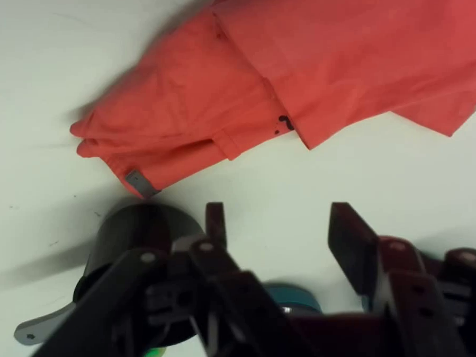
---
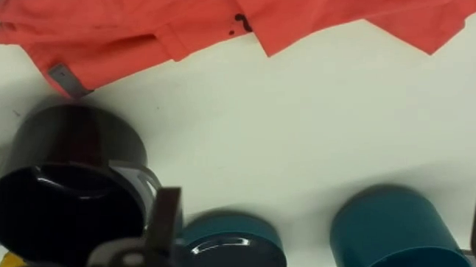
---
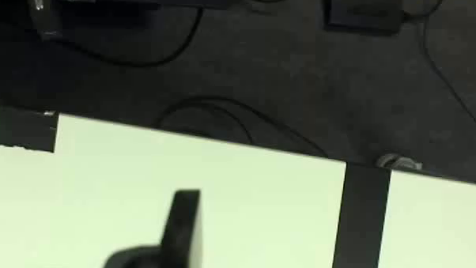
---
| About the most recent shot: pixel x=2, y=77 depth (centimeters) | 124.1 |
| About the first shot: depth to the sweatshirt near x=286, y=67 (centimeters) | 27.1 |
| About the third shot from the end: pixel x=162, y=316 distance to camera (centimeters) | 11.6 |
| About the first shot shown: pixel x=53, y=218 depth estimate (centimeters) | 35.4 |
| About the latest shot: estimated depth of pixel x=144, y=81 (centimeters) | 130.4 |
